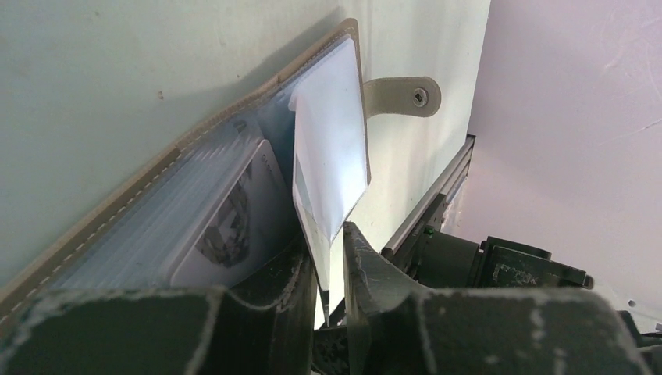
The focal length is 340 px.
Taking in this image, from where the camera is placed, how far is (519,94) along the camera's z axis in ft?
1.766

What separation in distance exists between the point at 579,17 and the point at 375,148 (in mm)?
444

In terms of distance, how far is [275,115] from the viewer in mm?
114

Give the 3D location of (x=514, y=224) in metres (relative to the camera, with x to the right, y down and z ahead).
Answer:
(0.346, 0.068, 0.634)

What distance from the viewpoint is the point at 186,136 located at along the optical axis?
0.099m

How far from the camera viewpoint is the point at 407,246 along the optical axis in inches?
13.37

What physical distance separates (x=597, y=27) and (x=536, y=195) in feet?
0.885

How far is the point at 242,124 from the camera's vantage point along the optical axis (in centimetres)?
10.5

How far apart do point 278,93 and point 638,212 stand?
25.48 inches

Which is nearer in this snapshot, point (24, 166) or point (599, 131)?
point (24, 166)

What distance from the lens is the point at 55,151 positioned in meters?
0.073

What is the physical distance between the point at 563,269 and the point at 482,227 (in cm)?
39.1

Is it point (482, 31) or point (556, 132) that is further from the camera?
point (556, 132)

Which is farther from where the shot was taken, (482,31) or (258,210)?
(482,31)

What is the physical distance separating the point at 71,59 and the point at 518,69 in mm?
594

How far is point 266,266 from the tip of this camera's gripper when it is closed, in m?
0.059

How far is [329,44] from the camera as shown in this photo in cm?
14.6

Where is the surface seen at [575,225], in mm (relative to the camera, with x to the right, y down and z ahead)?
(422, 63, 577)

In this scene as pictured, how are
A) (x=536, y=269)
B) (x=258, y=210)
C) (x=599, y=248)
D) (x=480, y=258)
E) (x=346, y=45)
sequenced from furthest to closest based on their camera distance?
(x=599, y=248), (x=480, y=258), (x=536, y=269), (x=346, y=45), (x=258, y=210)

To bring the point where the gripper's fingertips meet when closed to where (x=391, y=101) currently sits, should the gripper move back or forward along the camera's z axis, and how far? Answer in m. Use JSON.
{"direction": "forward", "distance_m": 0.034}

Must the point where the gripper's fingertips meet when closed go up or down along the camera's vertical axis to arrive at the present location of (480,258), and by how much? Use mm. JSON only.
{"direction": "down", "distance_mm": 52}

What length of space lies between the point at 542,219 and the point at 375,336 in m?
0.670

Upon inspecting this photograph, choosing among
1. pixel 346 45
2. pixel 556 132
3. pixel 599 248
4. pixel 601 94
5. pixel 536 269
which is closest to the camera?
pixel 346 45

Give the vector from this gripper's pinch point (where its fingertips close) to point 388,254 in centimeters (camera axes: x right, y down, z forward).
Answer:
(5.2, 4.2, 15.5)

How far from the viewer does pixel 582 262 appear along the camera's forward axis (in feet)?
1.961

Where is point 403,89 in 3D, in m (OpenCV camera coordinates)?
(0.037, -0.052, 0.176)

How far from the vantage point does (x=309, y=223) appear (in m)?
0.127
